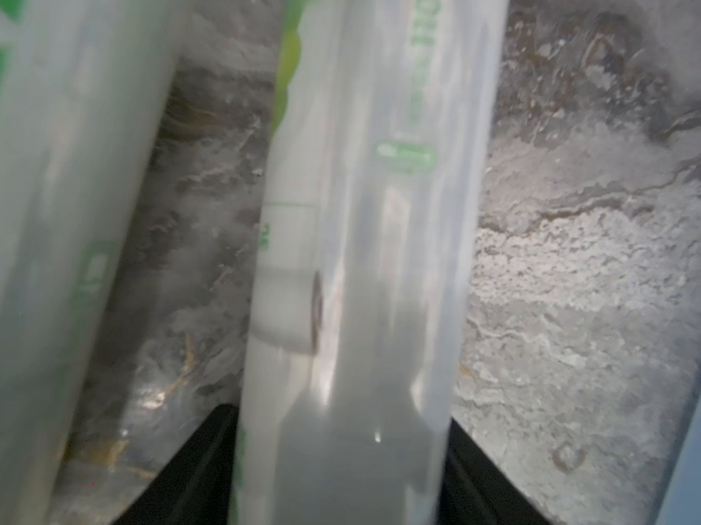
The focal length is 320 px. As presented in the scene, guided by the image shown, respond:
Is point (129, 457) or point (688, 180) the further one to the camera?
point (688, 180)

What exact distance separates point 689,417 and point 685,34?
138 millimetres

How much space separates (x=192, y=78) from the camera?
8.4 centimetres

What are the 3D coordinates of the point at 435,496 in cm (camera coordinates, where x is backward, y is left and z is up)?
(-7.2, -1.8, -4.7)

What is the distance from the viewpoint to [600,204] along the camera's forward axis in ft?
0.39

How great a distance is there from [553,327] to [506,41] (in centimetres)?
9.4

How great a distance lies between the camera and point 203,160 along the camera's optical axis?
87 millimetres

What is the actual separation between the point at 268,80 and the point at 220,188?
3.3 cm

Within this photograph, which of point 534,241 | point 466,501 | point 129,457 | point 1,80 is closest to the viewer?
point 1,80

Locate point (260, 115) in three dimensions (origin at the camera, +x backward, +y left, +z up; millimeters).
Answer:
(-90, 27, 41)

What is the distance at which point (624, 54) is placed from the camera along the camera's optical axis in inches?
4.53

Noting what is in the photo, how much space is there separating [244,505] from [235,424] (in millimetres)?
24

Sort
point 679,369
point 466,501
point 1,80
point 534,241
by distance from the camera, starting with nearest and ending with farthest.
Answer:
point 1,80 → point 466,501 → point 534,241 → point 679,369

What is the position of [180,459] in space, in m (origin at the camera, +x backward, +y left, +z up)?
(-0.069, 0.038, -0.041)

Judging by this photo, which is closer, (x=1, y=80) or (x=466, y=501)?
(x=1, y=80)

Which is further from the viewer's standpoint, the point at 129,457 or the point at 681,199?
the point at 681,199

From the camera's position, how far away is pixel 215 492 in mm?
73

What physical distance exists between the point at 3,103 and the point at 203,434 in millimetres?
74

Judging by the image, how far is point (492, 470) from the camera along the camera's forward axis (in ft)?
0.24

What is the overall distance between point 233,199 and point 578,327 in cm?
12.8

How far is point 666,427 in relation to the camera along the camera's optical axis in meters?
0.14

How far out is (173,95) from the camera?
0.08 m

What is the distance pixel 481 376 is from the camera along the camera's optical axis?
116mm
